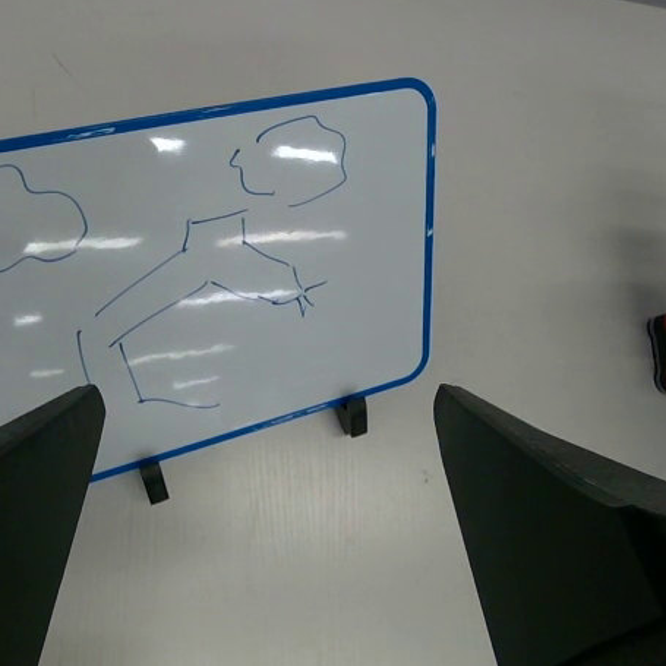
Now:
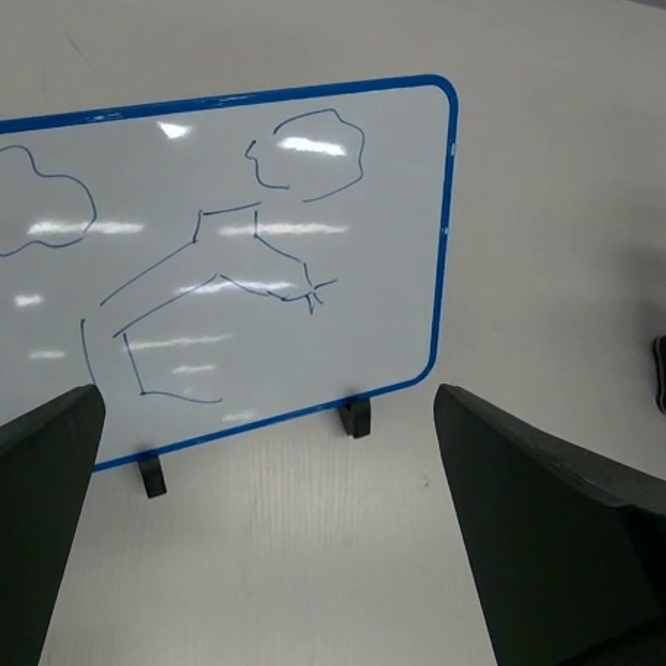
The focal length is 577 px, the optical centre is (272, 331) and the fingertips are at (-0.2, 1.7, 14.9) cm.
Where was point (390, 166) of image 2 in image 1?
[372, 168]
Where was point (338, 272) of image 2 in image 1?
[328, 275]
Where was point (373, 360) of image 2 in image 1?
[368, 360]
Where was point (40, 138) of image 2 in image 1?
[30, 156]
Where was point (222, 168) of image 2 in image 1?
[207, 177]
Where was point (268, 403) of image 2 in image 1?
[265, 406]
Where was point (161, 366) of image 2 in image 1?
[158, 374]
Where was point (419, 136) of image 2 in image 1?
[400, 139]
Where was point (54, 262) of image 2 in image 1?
[49, 276]
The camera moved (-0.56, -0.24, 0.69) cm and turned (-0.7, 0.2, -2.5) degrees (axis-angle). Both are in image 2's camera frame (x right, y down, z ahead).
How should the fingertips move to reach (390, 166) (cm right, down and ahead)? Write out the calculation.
Match in image 1: (372, 168)
Lens distortion: small, but the point shifts too little to triangulate reliably
Depth by eye ≈ 33.3 cm
Right of the camera = (x - centre x) × depth / focal length = (390 - 272) × 33.3 / 577 = 6.8 cm
Down from the camera = (y - centre y) × depth / focal length = (166 - 331) × 33.3 / 577 = -9.5 cm
Offset = (right, down, depth) - fingertips = (6.8, -9.5, 33.3) - (-0.2, 1.7, 14.9) = (7.0, -11.2, 18.4) cm
Between the fingers? no
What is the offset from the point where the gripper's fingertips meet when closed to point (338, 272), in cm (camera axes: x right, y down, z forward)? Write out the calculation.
Match in image 1: (328, 275)
Lens distortion: small
With the camera's turn undone = (328, 275) rotated by (0.7, -0.2, 2.5) degrees = (329, 270)
Disparity in x = 329 - 338 = -9 px, too small to triangulate
Depth by eye ≈ 35.6 cm
Right of the camera = (x - centre x) × depth / focal length = (338 - 272) × 35.6 / 577 = 4.1 cm
Down from the camera = (y - centre y) × depth / focal length = (272 - 331) × 35.6 / 577 = -3.6 cm
Offset = (right, down, depth) - fingertips = (4.1, -3.6, 35.6) - (-0.2, 1.7, 14.9) = (4.3, -5.3, 20.7) cm
Between the fingers? no
